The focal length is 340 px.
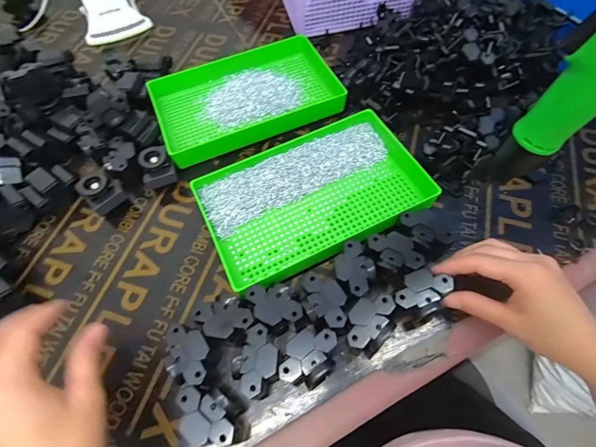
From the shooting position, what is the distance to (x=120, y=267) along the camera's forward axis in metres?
0.391

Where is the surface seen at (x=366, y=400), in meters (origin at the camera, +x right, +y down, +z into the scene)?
(0.063, 0.162, 0.317)

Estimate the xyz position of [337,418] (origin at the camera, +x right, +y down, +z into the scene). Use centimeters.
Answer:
(3.5, 17.4, 31.0)

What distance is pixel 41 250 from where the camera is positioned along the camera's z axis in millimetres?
406

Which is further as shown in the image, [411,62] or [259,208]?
[411,62]

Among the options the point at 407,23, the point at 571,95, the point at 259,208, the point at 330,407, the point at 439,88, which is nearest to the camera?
the point at 571,95

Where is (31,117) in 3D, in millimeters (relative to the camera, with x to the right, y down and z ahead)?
(-352, -140, 454)

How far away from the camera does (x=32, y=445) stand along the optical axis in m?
0.205

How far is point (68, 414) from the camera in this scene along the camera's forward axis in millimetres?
224

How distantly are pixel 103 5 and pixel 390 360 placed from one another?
0.693m

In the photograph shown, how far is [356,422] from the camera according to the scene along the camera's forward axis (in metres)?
0.309

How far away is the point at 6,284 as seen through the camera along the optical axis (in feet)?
1.130

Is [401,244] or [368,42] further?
[368,42]

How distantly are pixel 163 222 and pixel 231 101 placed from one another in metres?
0.192

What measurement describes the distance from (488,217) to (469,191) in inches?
1.55

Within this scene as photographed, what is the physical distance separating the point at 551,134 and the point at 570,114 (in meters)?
0.017

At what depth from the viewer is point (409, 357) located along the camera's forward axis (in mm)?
326

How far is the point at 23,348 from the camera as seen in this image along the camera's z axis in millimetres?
230

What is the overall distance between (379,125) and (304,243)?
0.593ft

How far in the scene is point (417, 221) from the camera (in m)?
0.351

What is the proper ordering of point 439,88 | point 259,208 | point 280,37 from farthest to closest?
1. point 280,37
2. point 439,88
3. point 259,208

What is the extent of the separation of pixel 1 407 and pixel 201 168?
0.309 metres
